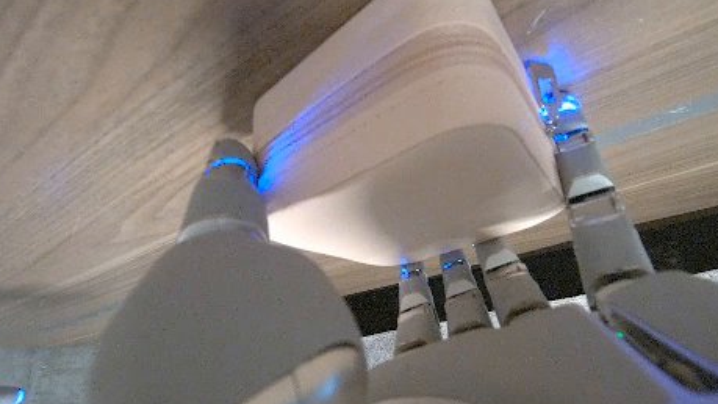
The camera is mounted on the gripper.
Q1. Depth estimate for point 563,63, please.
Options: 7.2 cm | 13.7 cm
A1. 13.7 cm

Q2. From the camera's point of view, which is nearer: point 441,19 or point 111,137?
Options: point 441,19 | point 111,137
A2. point 441,19

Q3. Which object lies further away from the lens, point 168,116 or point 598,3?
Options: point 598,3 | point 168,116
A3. point 168,116

